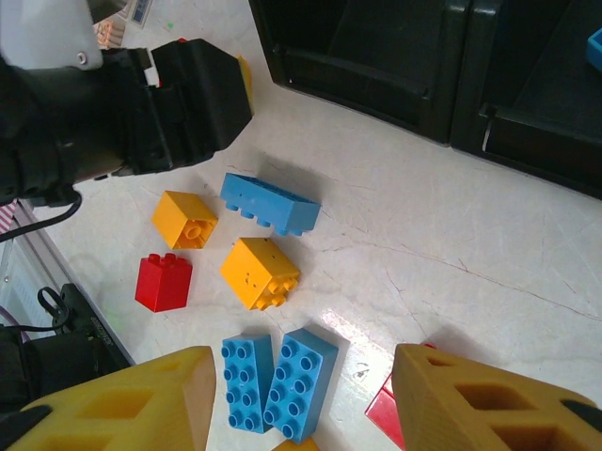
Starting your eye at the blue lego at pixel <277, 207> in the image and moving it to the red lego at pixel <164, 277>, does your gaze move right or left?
left
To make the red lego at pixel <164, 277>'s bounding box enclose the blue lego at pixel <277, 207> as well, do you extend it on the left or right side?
right
